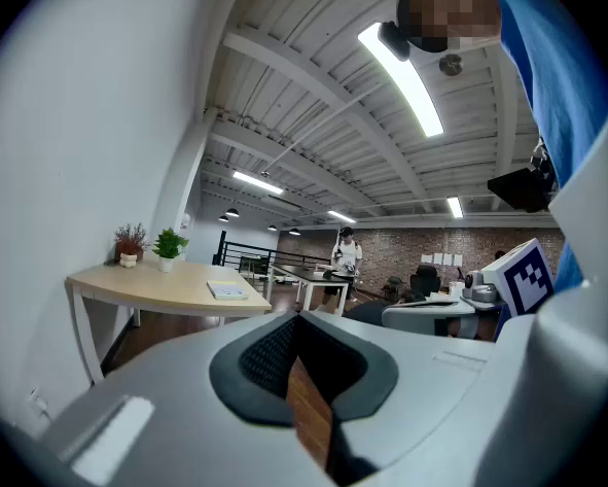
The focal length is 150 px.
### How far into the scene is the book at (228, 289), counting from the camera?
~0.83 m.

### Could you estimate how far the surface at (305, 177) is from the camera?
~3.13 m.

